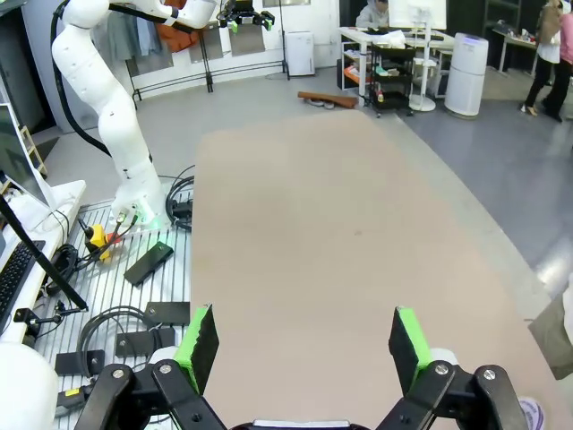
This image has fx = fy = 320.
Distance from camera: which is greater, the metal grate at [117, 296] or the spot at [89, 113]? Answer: the spot at [89, 113]
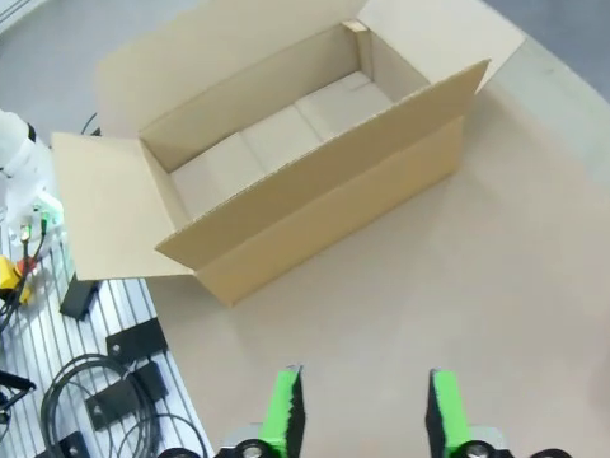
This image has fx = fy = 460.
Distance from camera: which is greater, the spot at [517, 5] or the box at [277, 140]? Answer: the spot at [517, 5]
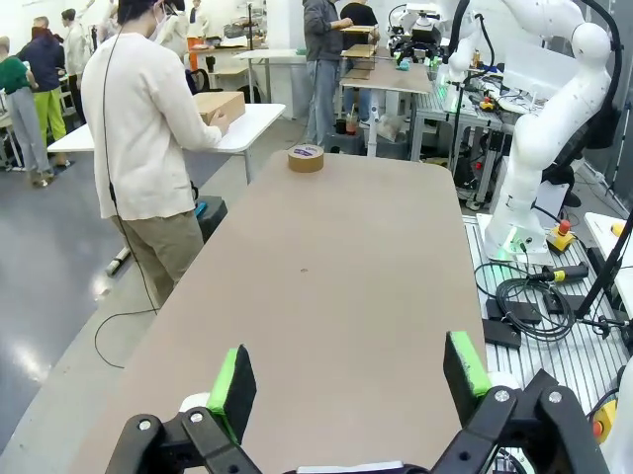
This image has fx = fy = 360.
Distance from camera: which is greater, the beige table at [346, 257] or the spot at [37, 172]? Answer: the spot at [37, 172]
